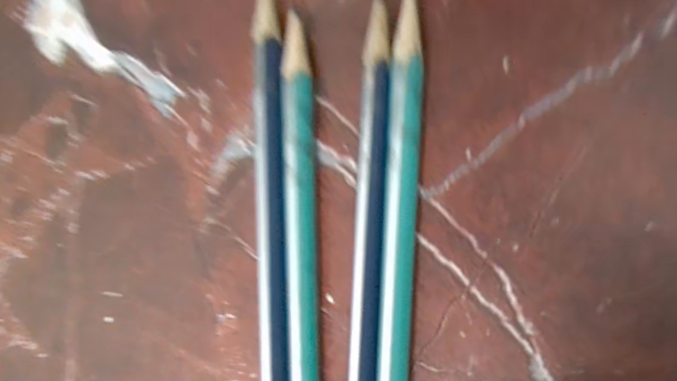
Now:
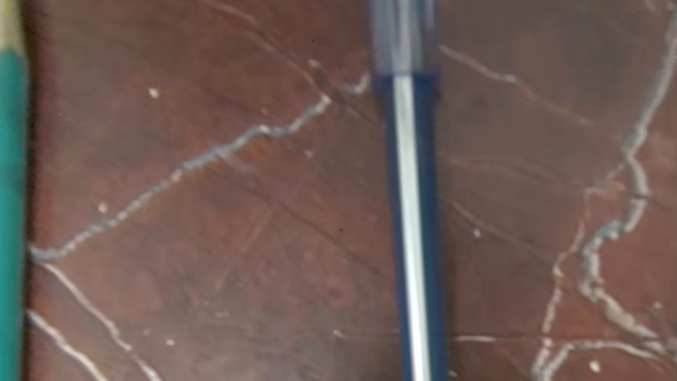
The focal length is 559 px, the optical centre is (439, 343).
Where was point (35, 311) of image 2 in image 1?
[421, 235]
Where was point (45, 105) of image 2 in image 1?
[431, 89]
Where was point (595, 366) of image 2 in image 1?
out of view
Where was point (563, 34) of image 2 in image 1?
out of view
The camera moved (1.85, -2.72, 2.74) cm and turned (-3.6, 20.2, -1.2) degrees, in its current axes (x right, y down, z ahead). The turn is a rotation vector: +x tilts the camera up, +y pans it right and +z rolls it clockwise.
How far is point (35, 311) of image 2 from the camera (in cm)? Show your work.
In image 1: (421, 235)
Lens distortion: small, but non-square pixels can throw off triangulation
Depth: about 9.2 cm
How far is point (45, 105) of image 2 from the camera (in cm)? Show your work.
In image 1: (431, 89)
Lens distortion: small, but non-square pixels can throw off triangulation
Depth: about 8.8 cm
